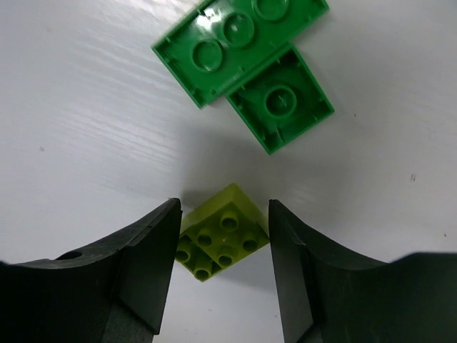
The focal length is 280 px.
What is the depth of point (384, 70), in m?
0.123
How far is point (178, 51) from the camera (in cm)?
11.4
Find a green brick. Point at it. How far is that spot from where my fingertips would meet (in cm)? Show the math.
Where the fingertips would meet: at (223, 205), depth ≈ 14.9 cm
Green brick: at (224, 230), depth ≈ 13.1 cm
Forward = object depth - fingertip depth = 13.1 - 14.9 = -1.8 cm
Right of the fingertips ≈ 0.1 cm
Down from the fingertips ≈ 0.9 cm
Distance = sqrt(forward^2 + right^2 + down^2) = sqrt((-1.8)^2 + 0.1^2 + 0.9^2) = 2.0 cm
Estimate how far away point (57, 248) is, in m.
0.175
